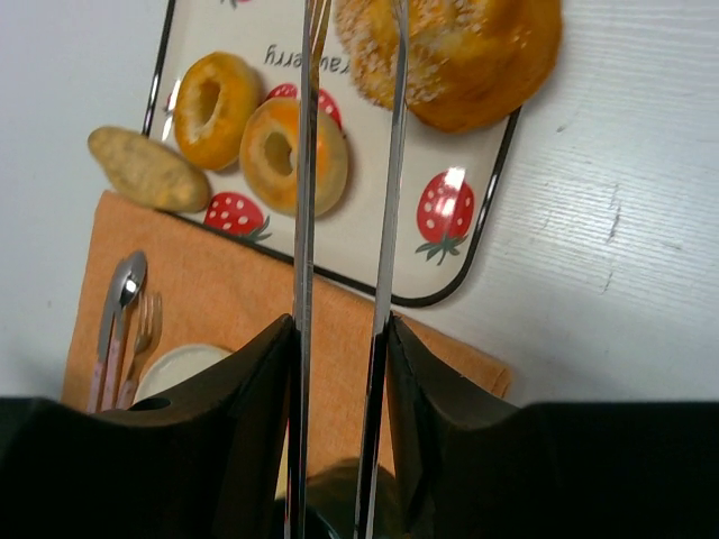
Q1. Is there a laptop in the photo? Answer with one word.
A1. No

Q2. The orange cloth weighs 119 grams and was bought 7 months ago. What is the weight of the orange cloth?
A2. The orange cloth weighs 119 grams.

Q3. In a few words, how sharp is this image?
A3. Slightly soft and grainy

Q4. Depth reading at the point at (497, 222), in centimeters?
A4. Around 29.5 centimetres.

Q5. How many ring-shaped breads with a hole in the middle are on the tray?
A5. There are two ring-shaped breads on the tray.

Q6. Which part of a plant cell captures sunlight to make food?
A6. The chloroplast captures sunlight to make food for the plant.

